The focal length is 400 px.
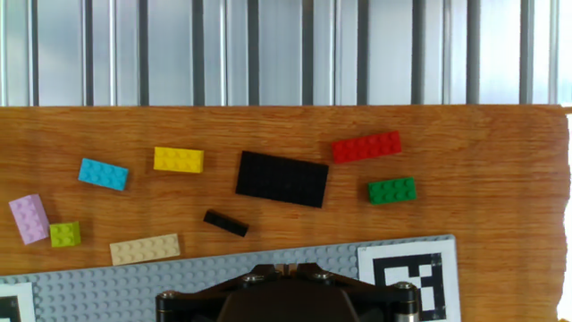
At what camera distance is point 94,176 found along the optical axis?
0.946ft

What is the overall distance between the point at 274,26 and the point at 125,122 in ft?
0.422

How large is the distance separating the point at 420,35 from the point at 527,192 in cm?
14.1

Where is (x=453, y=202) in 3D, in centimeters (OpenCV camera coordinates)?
(12.1, 2.7, 29.9)

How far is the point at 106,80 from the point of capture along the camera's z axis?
294 mm

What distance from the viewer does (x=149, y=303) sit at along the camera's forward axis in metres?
0.295

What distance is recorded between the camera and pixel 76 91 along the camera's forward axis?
294 millimetres

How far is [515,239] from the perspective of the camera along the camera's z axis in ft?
0.987

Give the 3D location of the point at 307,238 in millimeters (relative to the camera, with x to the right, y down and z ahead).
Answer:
(13, 53, 298)

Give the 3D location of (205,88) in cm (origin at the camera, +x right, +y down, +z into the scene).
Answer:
(-6.2, -5.7, 29.5)

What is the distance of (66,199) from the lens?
29.5 cm

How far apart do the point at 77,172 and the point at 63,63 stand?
7.9 centimetres

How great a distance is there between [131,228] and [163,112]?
8.8 cm

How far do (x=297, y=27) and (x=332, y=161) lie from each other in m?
0.101

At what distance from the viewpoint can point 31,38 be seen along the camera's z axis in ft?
0.958

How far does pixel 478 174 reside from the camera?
0.980 feet

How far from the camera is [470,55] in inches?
11.71

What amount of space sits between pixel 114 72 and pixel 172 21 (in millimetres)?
56
